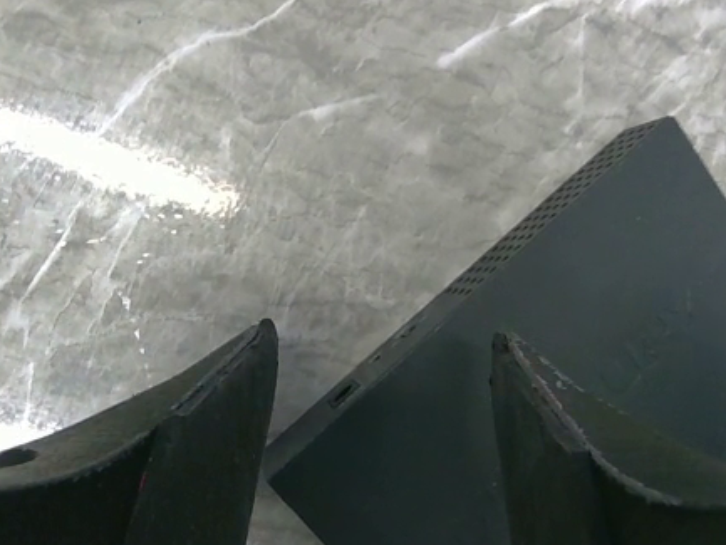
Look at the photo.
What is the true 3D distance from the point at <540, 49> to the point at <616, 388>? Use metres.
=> 0.111 m
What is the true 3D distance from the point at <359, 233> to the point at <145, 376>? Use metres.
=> 0.072 m
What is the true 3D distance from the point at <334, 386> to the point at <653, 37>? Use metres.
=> 0.161 m
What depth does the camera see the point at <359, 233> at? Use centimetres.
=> 19.6 cm
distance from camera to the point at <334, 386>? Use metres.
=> 0.194 m
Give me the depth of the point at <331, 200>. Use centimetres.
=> 19.4 cm
